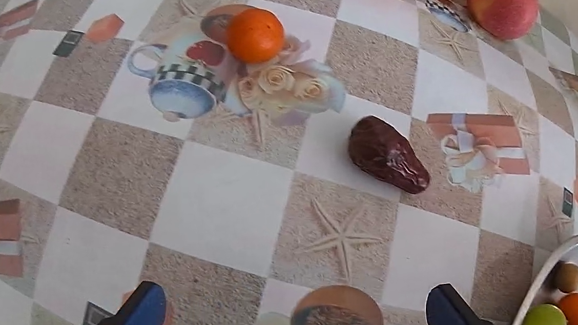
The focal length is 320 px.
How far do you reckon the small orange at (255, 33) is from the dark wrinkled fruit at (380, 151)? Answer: Approximately 9.9 centimeters
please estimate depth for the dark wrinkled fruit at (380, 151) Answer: Approximately 15.9 centimeters
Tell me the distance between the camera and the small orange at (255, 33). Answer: Approximately 16.7 centimeters
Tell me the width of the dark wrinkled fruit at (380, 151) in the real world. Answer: Approximately 2.7 centimeters
